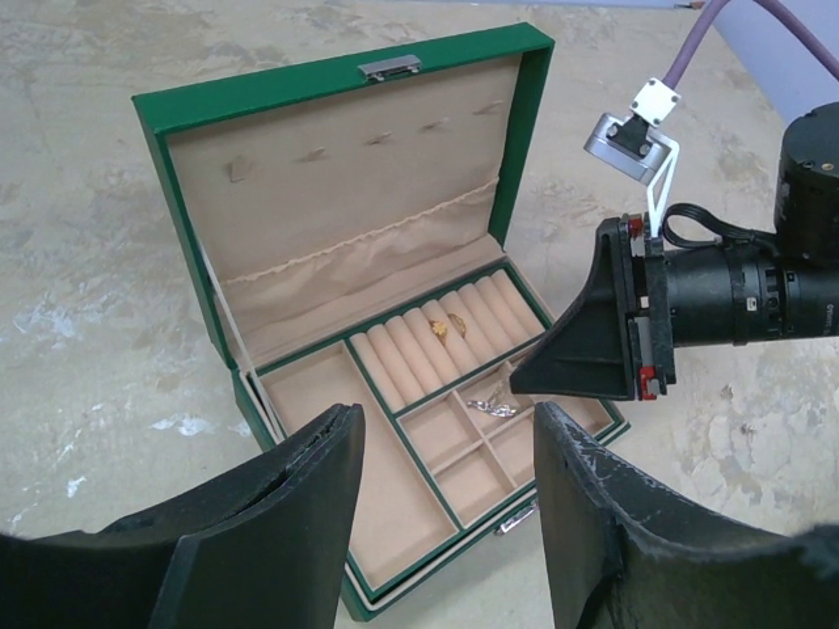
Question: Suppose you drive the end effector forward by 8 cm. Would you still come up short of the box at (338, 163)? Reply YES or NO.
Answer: YES

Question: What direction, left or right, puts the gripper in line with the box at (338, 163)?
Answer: I'm going with left.

